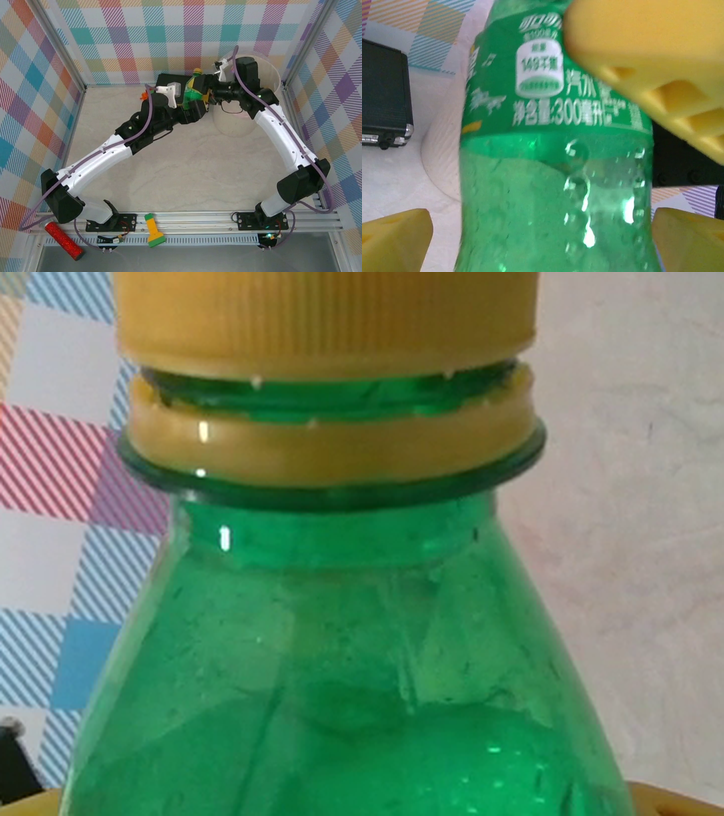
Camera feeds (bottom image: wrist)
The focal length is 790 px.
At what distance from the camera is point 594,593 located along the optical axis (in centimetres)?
59.2

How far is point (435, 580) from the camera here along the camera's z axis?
0.217 ft

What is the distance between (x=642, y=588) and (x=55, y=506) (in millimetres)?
482

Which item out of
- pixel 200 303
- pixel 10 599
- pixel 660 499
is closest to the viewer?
pixel 200 303

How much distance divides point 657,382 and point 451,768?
56.9 centimetres

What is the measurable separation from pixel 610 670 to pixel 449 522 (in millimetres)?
534

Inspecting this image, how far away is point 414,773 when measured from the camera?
0.061 m

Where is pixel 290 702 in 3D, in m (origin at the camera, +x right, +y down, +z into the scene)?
(-0.006, 0.012, 0.061)

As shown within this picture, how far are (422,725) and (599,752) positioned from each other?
20mm

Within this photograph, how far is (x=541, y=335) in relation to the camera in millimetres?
708

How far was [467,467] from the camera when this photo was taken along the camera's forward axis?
0.213 feet

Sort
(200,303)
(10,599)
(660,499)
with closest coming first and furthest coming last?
(200,303), (660,499), (10,599)

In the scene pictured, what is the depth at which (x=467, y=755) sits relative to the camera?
62mm

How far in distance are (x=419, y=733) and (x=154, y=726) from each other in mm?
22

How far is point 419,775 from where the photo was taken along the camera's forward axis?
2.39 inches

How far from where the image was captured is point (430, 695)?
0.207ft

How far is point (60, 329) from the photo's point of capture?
0.649 m

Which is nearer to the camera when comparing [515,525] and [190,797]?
[190,797]

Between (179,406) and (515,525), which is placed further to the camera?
(515,525)

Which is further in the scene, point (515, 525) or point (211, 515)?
point (515, 525)

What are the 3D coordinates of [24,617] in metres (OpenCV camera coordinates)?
(-0.295, 0.065, 0.676)

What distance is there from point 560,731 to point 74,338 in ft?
2.202

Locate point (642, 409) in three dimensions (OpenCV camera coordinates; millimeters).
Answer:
(207, -98, 581)
